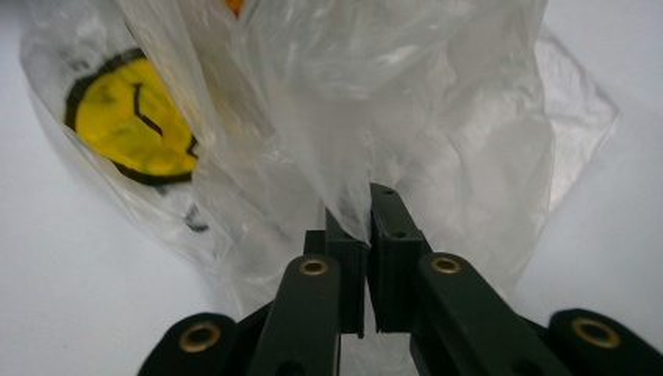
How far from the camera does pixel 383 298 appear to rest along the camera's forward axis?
0.250 feet

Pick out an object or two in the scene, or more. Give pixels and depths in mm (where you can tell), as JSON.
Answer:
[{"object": "smiley", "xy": [136, 118], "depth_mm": 153}, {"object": "bag", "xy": [438, 101]}]

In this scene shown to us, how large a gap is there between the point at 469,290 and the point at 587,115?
0.155 meters

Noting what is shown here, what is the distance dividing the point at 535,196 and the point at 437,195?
3.9 centimetres

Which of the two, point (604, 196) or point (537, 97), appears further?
point (537, 97)

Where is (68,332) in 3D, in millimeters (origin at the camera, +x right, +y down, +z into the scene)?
(-89, 49, 115)

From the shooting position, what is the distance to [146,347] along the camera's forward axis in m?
0.111

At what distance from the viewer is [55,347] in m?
0.112

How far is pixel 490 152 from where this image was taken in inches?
6.02

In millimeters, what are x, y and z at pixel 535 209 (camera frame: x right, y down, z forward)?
(78, 8, 128)

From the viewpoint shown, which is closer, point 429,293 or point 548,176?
point 429,293

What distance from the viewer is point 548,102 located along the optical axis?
0.172 m

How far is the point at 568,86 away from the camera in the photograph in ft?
0.578

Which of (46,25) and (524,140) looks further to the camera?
(46,25)

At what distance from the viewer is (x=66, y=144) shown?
158 millimetres

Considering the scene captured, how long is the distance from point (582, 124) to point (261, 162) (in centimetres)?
15.4

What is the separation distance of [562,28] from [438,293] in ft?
0.708

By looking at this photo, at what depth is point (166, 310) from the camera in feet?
0.384
